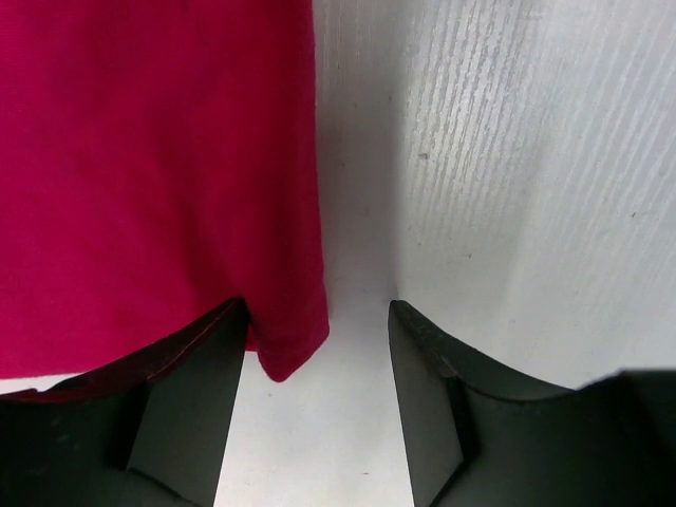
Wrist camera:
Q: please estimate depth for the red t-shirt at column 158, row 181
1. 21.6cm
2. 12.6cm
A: 2. 12.6cm
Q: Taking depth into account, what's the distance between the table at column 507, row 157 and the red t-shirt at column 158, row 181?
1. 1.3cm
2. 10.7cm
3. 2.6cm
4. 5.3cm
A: 2. 10.7cm
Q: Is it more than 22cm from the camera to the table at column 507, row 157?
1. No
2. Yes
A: 1. No
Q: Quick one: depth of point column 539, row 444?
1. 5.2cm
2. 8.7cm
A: 1. 5.2cm
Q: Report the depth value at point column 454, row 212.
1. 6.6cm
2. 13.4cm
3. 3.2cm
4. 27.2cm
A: 2. 13.4cm
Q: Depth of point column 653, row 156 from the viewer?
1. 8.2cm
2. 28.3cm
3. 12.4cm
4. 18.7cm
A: 3. 12.4cm
